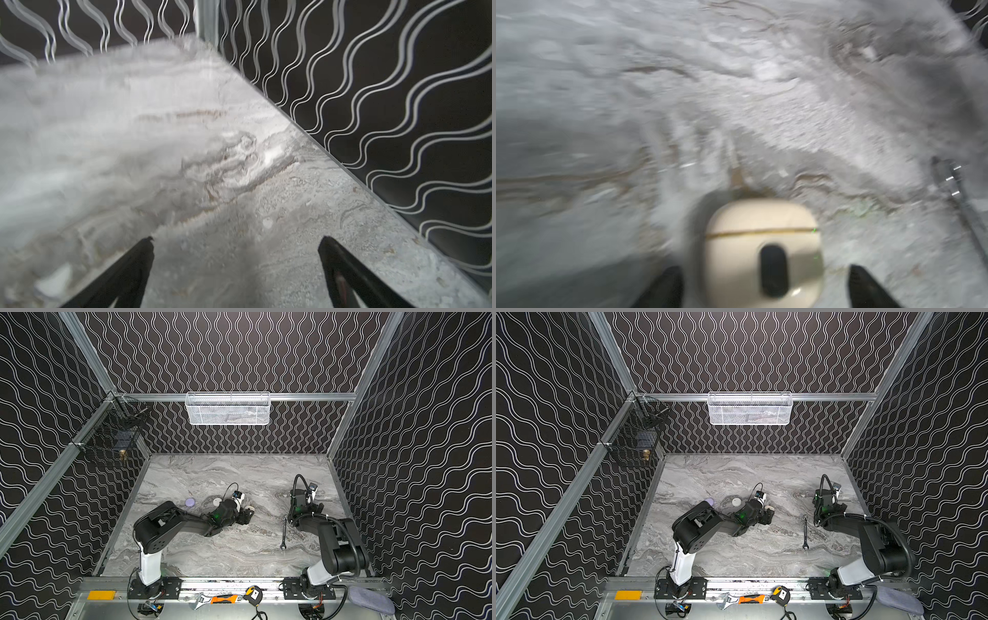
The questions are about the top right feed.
[INFO] farther from camera (the table at (x=692, y=97) vs the cream charging case at (x=762, y=242)): The table.
[INFO] nearer to lens (the point at (x=901, y=137) / the point at (x=833, y=293)): The point at (x=833, y=293).
[INFO] camera range to the point at (x=580, y=100): 12 centimeters.
[INFO] the point at (x=625, y=116) distance to camera: 13 centimeters.
[INFO] estimated depth of the point at (x=661, y=191): 12 centimeters.
[INFO] the point at (x=661, y=89) z-depth: 14 centimeters.
